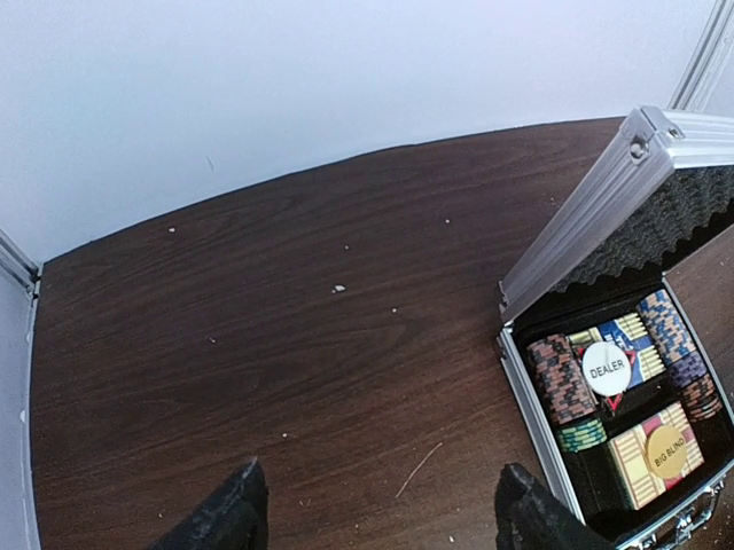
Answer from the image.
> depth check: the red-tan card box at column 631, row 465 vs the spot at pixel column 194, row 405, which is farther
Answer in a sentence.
Of the two, the red-tan card box at column 631, row 465 and the spot at pixel column 194, row 405, the farther is the spot at pixel column 194, row 405.
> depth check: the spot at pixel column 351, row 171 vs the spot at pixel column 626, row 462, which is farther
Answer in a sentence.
Of the two, the spot at pixel column 351, row 171 and the spot at pixel column 626, row 462, the farther is the spot at pixel column 351, row 171.
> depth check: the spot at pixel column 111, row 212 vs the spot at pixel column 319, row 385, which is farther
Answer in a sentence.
Of the two, the spot at pixel column 111, row 212 and the spot at pixel column 319, row 385, the farther is the spot at pixel column 111, row 212.
